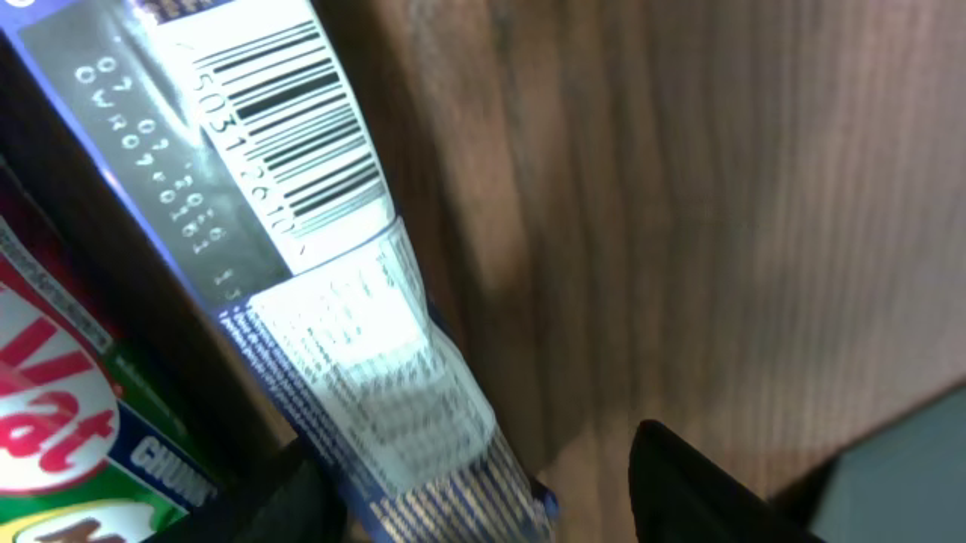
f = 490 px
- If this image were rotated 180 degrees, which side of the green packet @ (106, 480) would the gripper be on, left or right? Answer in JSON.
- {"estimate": "left"}
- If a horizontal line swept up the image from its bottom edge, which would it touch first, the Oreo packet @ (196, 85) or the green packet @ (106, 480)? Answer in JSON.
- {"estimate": "the green packet"}
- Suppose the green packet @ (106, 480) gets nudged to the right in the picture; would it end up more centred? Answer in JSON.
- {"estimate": "yes"}
